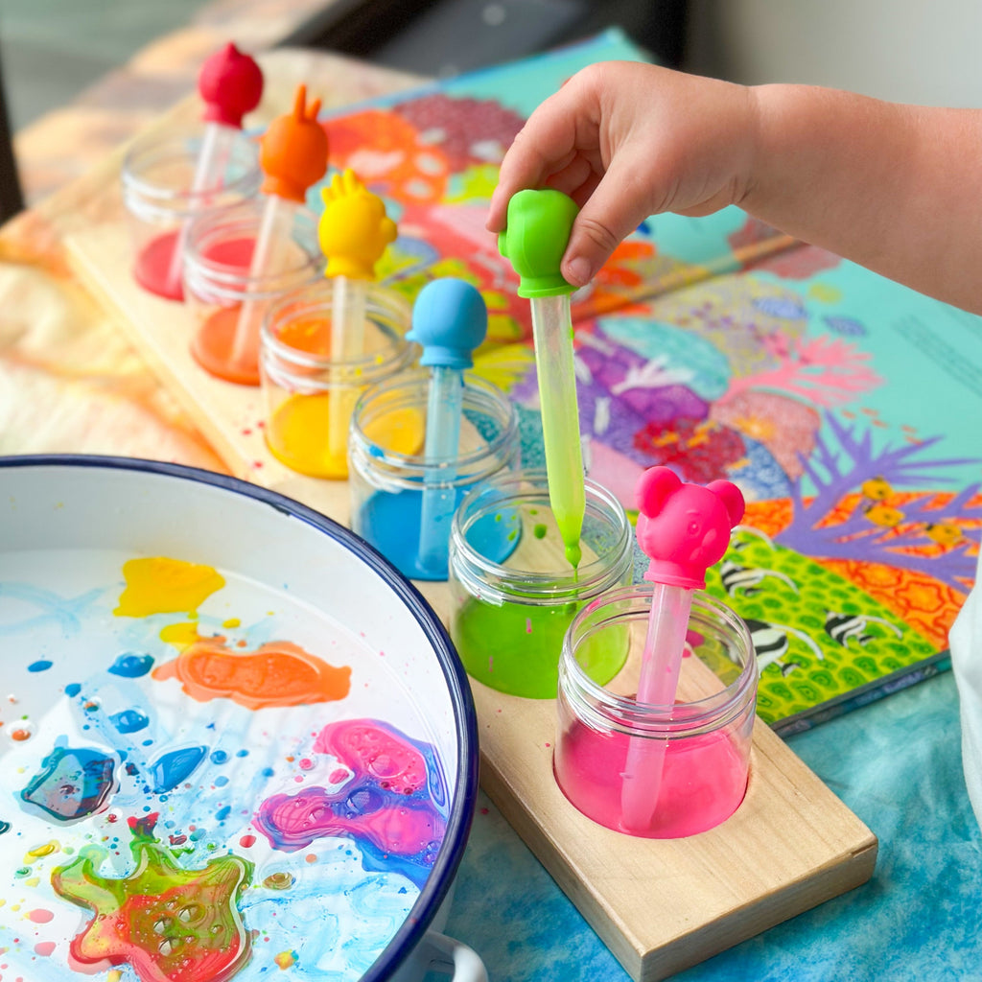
**distance the orange paint swirl located at (255, 673) and the clear pipette tube located at (560, 417)
Reply in plain English.**
The distance is about 15 centimeters.

**What gripper opening do I need for the glass jar located at (649, 736)? Reply in plain English.**
I'd put it at 6 centimeters.

**Please estimate the real-world length of the clear pipette tube located at (560, 417), taking its longest visible dimension. Reply in plain English.**
around 9 centimeters

**Teleop here, how wide is the jar with green paint located at (531, 582) so I can set the jaws? Reply in plain English.**
That'd be about 6 centimeters.

**Let me know the depth of the jar with green paint located at (531, 582). Reply in plain English.**
Estimated at 64 centimeters.

